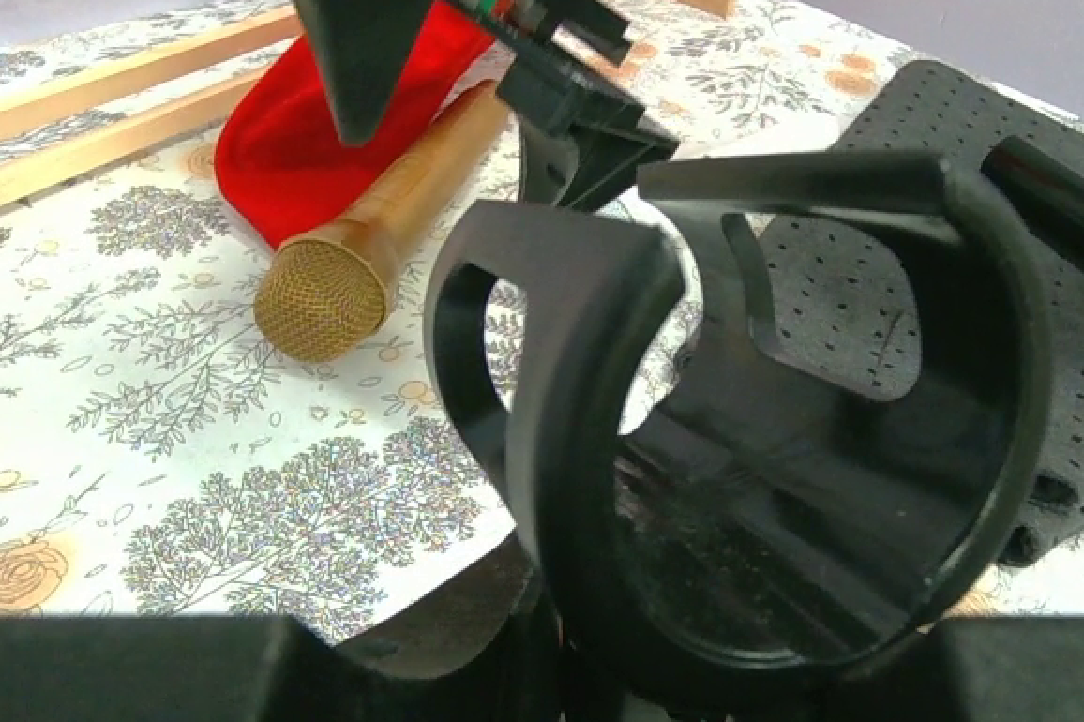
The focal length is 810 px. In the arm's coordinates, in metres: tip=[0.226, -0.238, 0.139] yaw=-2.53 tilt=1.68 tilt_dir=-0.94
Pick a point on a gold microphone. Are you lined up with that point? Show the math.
Gold microphone: at (331, 282)
Spot straight below the gripper: (652, 490)
Error right in the picture: about -0.116 m
Error up in the picture: about 0.155 m
Picture right, in the arm's axes = (cos(yaw), sin(yaw)) = (cos(-2.53), sin(-2.53)) = (-0.819, -0.574)
Picture up, in the arm's axes = (-sin(yaw), cos(yaw)) = (0.574, -0.819)
Move = error right * picture right + error up * picture up = -0.116 * (-0.819, -0.574) + 0.155 * (0.574, -0.819) = (0.184, -0.060) m
New position = tip + move = (0.226, -0.238) + (0.184, -0.060) = (0.410, -0.298) m
Distance to move = sqrt(0.184^2 + (-0.060)^2) = 0.194 m
Lined up (within 0.02 m)? 0.194 >= 0.02, so no
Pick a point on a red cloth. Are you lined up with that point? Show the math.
Red cloth: at (293, 179)
Spot straight below the gripper: (652, 490)
Error right in the picture: about -0.171 m
Error up in the picture: about 0.265 m
Picture right, in the arm's axes = (cos(yaw), sin(yaw)) = (cos(-2.53), sin(-2.53)) = (-0.819, -0.574)
Picture up, in the arm's axes = (-sin(yaw), cos(yaw)) = (0.574, -0.819)
Move = error right * picture right + error up * picture up = -0.171 * (-0.819, -0.574) + 0.265 * (0.574, -0.819) = (0.292, -0.119) m
New position = tip + move = (0.226, -0.238) + (0.292, -0.119) = (0.518, -0.357) m
Distance to move = sqrt(0.292^2 + (-0.119)^2) = 0.315 m
Lined up (within 0.02 m)? 0.315 >= 0.02, so no
